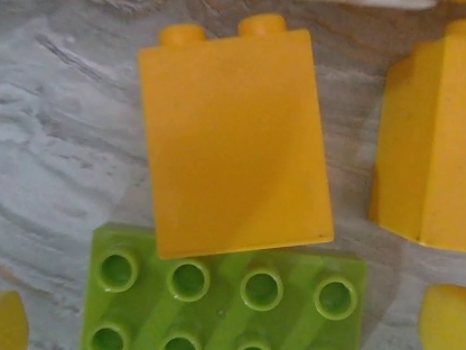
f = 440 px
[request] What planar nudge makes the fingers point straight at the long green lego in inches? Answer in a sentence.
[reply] In the wrist camera view, aligning the jaws with the long green lego takes a move of 0.0 inches to the left and 0.2 inches down.
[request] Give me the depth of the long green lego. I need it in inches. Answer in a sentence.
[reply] The picture puts the long green lego at a depth of 3.8 inches.
